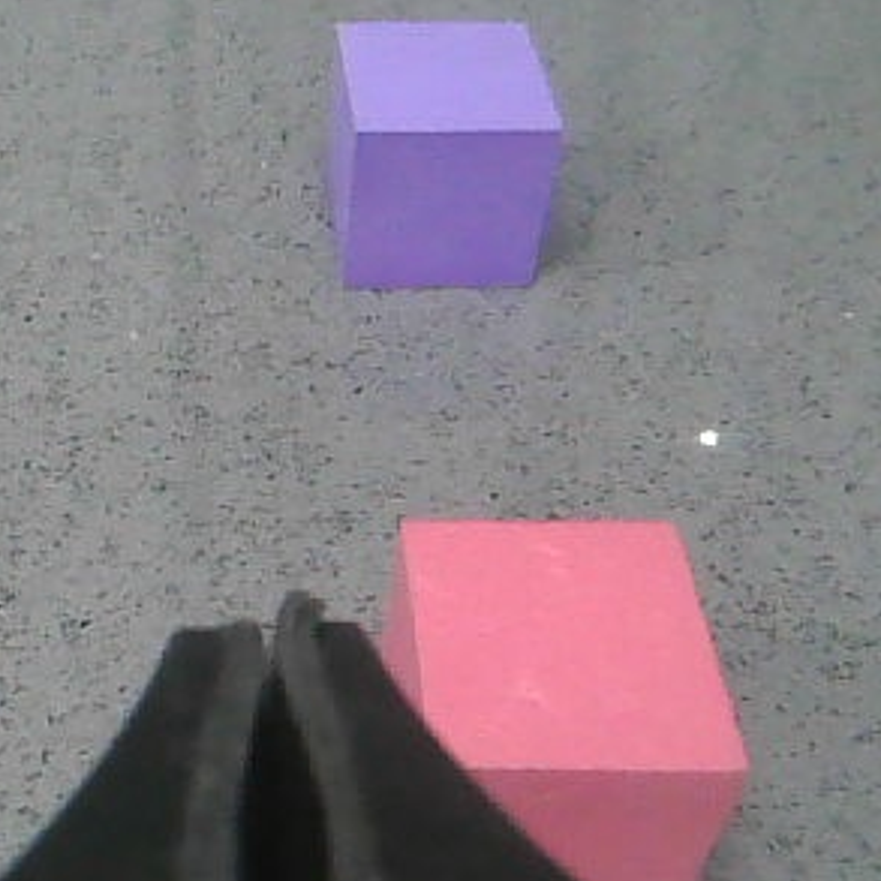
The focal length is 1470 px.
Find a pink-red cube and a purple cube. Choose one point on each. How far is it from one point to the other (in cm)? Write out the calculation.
Pink-red cube: pixel (551, 650), depth: about 29.1 cm
Purple cube: pixel (446, 130), depth: about 42.2 cm
Offset in the image plane: about 12.5 cm
Depth offset = 42.2 - 29.1 = 13.1 cm
Straight-line distance = sqrt(offset in the image plane^2 + depth offset^2) = sqrt(12.5^2 + 13.1^2) = 18.1 cm
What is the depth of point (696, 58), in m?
0.57
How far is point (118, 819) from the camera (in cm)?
8.6
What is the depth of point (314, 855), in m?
0.09
